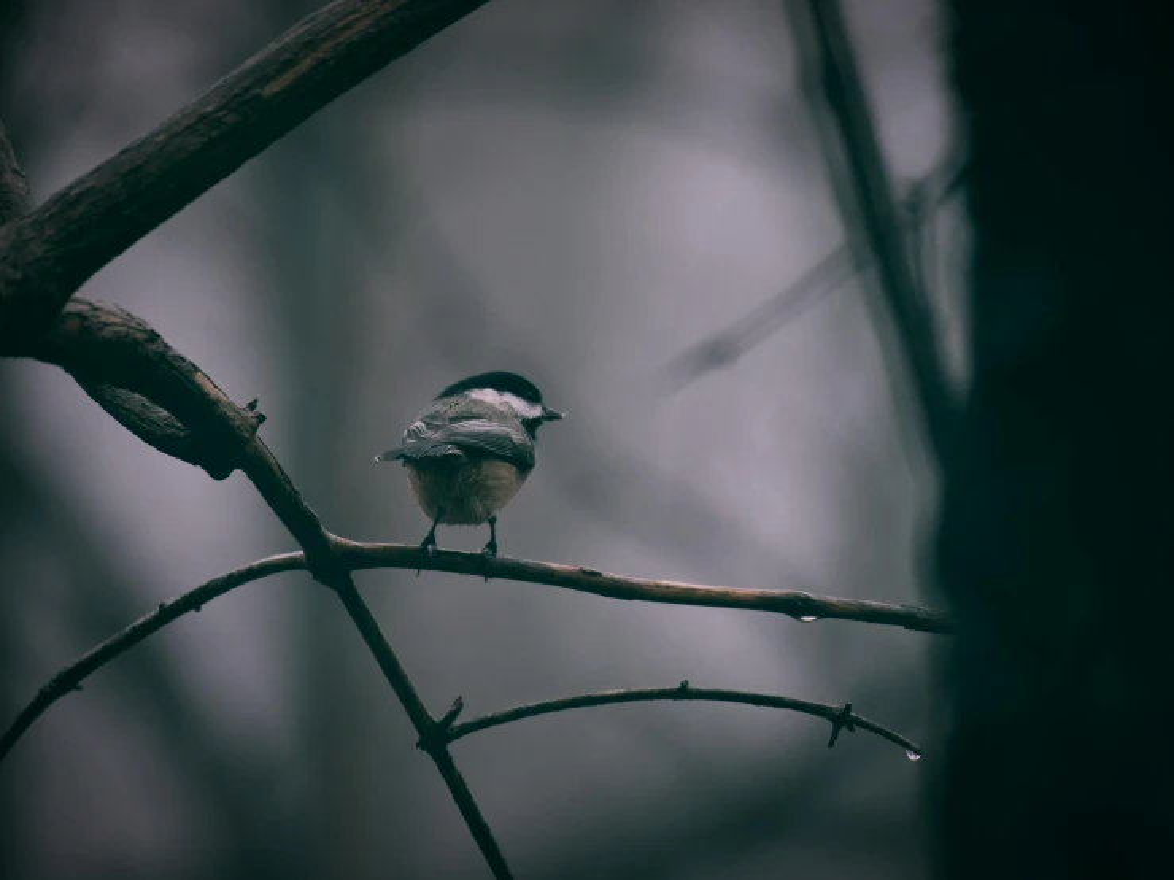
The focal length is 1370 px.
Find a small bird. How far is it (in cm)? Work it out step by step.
Pixel: (472, 451)
Opposite edges: (420, 545), (518, 375)
Apparent size = sqrt((518 - 420)**2 + (545 - 375)**2) = 196 px
Actual size ~ 7.9 cm
Distance from the camera = focal length * actual size / apparent size = 1370 * 7.9 / 196 = 55.2 cm
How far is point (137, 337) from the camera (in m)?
0.326
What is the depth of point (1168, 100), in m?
0.316
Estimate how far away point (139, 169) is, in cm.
31.7
